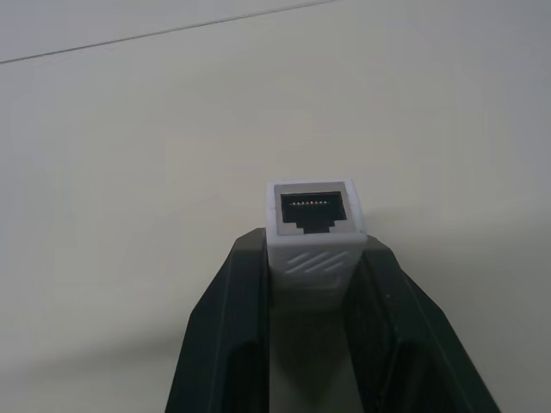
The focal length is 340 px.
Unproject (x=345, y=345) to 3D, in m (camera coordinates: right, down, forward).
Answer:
(0.017, 0.035, 0.084)

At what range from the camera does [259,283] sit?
6.5 centimetres

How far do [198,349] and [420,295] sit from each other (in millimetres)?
42

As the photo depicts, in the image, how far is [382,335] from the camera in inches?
2.43

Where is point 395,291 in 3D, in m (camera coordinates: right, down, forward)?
(0.023, 0.017, 0.065)

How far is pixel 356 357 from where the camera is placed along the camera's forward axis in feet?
0.239

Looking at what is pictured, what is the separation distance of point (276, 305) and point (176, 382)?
3.4cm

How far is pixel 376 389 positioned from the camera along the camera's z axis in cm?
6.5

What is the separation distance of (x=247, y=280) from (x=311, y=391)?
0.117 ft

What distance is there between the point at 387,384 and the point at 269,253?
3.3 cm

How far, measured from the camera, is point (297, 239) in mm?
69

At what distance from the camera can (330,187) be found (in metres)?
0.078

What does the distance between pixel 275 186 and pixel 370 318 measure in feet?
0.113

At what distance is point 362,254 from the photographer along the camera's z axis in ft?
0.244

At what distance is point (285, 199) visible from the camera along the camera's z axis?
76 mm

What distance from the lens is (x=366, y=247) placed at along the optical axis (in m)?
0.076

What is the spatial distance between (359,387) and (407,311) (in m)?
0.022

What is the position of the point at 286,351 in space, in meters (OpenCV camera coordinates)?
(0.002, 0.037, 0.084)
